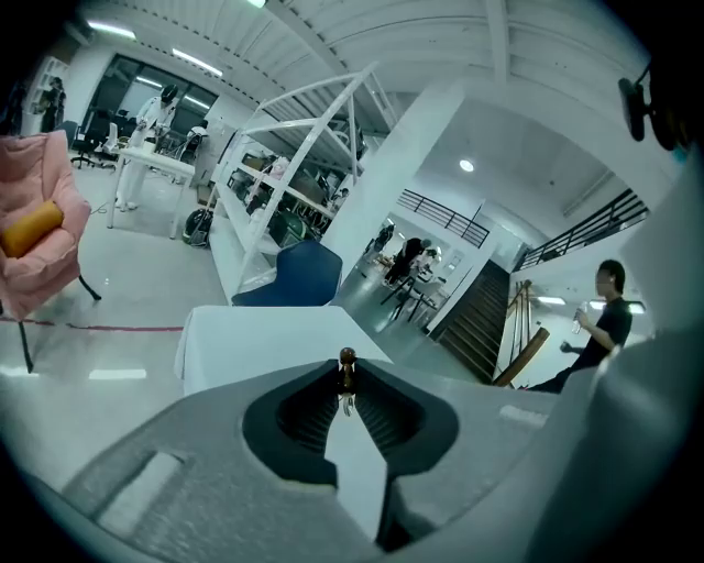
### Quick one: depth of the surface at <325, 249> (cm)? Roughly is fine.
around 109 cm

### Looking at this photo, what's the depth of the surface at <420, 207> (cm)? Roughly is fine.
around 602 cm

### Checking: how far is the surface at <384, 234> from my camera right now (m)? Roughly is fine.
around 5.68 m

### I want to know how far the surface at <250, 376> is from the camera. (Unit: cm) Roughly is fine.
around 31 cm

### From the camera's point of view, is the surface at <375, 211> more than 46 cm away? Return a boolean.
true

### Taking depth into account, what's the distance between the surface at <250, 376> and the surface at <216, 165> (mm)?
around 5415 mm

